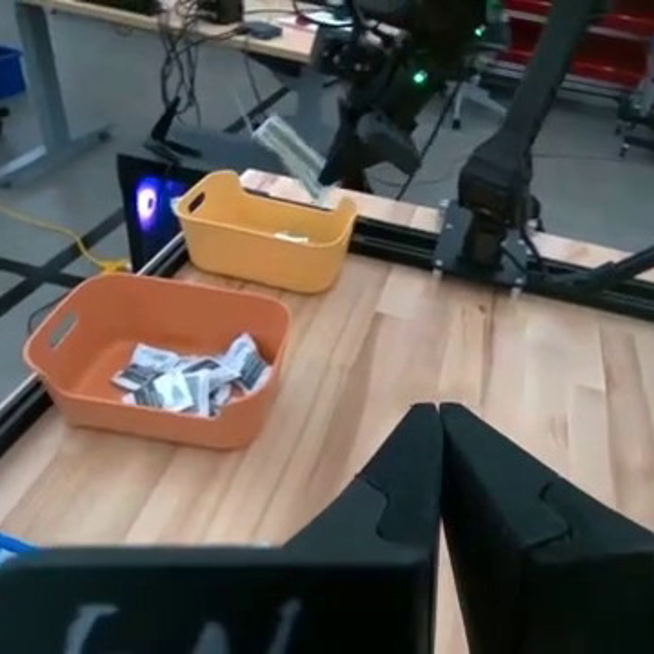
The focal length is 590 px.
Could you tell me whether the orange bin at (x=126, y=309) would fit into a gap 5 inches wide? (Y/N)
N
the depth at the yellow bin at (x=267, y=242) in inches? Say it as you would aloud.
twenty-six inches
